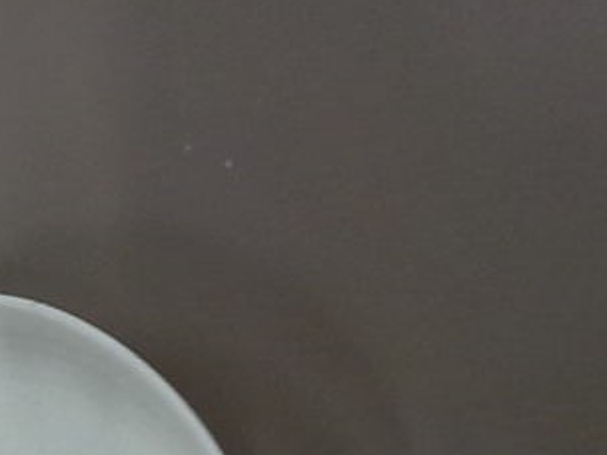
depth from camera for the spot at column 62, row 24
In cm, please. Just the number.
29.9

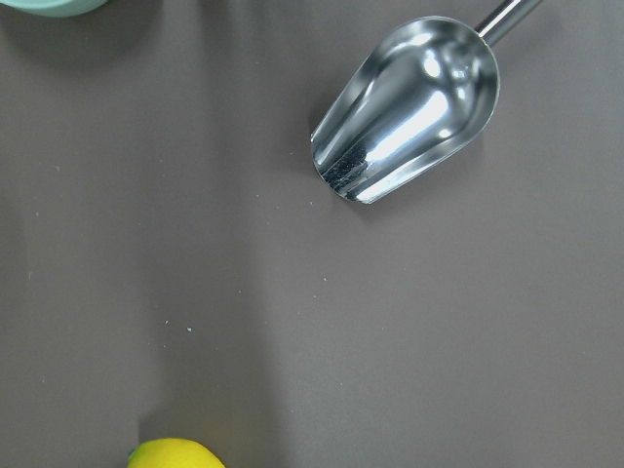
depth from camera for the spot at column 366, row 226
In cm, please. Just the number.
36.7

